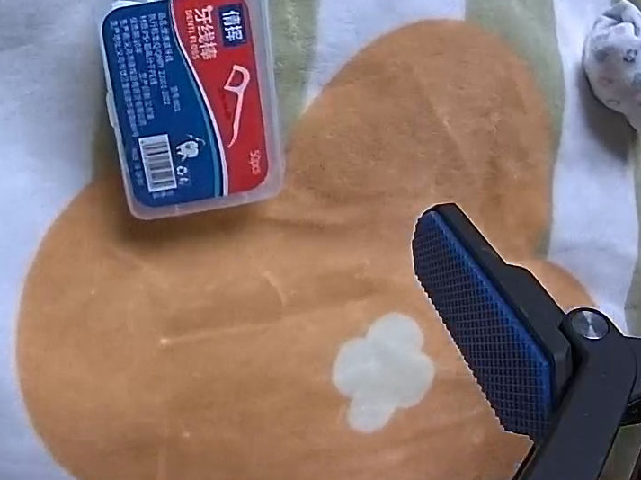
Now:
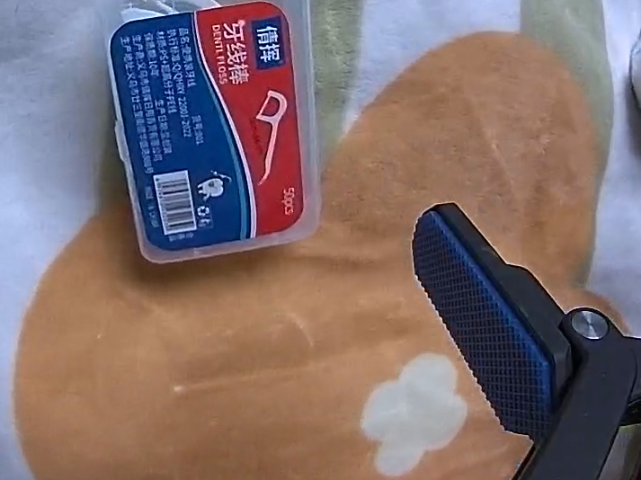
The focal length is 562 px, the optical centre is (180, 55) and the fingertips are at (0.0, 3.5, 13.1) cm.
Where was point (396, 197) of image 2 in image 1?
[354, 166]
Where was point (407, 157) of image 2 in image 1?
[362, 131]
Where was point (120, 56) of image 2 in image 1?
[109, 36]
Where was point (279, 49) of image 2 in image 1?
[241, 30]
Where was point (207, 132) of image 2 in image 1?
[183, 100]
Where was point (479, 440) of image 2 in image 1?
[450, 401]
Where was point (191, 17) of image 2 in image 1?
[168, 4]
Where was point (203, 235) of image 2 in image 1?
[182, 193]
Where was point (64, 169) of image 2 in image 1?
[63, 142]
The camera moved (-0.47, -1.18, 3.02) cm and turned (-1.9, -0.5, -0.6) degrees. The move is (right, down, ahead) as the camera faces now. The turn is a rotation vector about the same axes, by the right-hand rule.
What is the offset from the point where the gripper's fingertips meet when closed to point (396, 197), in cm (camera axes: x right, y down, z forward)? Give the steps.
Same point in image 1: (354, 166)
Lens distortion: too large to triangulate
Depth ≈ 17.8 cm
Right of the camera ≈ 7.4 cm
Down from the camera ≈ 4.9 cm
From the fingertips = (right, down, depth) − fingertips = (7.4, 4.9, 17.8) − (0.0, 3.5, 13.1) = (7.4, 1.4, 4.7) cm
Is that point where the fingertips would close? no
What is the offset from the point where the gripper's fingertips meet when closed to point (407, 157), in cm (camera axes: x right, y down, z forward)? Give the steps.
Same point in image 1: (362, 131)
Lens distortion: too large to triangulate
Depth ≈ 18.0 cm
Right of the camera ≈ 7.8 cm
Down from the camera ≈ 3.5 cm
From the fingertips = (right, down, depth) − fingertips = (7.8, 3.5, 18.0) − (0.0, 3.5, 13.1) = (7.8, 0.0, 4.9) cm
Is that point where the fingertips would close? no
